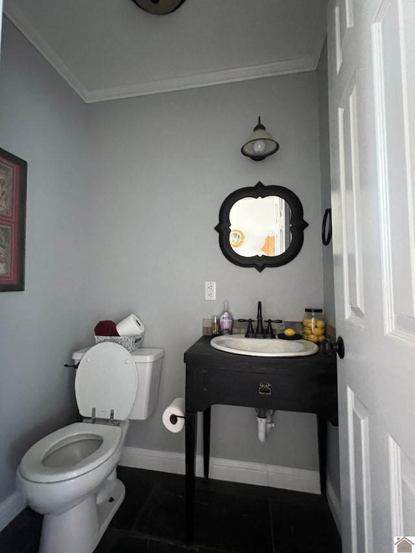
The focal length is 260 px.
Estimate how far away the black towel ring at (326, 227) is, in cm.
136.6
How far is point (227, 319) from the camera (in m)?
1.562
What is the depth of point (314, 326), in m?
1.409
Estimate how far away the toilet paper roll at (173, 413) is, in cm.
131.6
